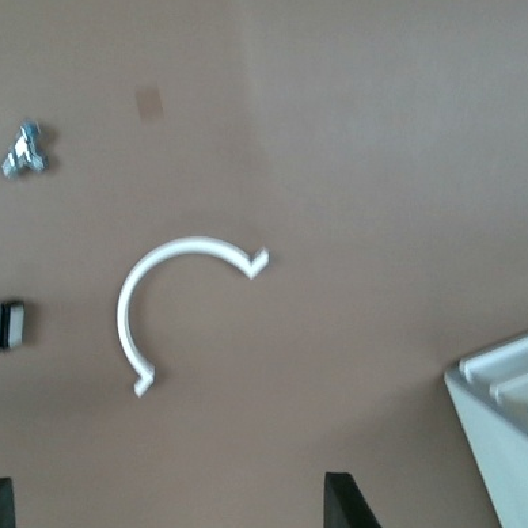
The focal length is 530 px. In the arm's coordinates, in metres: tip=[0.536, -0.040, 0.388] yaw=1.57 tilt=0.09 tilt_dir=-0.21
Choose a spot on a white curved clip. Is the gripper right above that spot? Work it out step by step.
White curved clip: at (223, 250)
Spot straight below the gripper: (202, 279)
Offset right in the picture: about 0.022 m
Offset up in the picture: about 0.031 m
Picture right, in the arm's axes = (cos(yaw), sin(yaw)) = (cos(1.57), sin(1.57)) = (0.001, 1.000)
Picture up, in the arm's axes = (-sin(yaw), cos(yaw)) = (-1.000, 0.001)
Move = offset right * picture right + offset up * picture up = 0.022 * (0.001, 1.000) + 0.031 * (-1.000, 0.001) = (-0.031, 0.022) m
New position = tip + move = (0.536, -0.040) + (-0.031, 0.022) = (0.505, -0.018) m
Distance to move = sqrt((-0.031)^2 + 0.022^2) = 0.038 m
Lined up (within 0.02 m)? 0.038 >= 0.02, so no
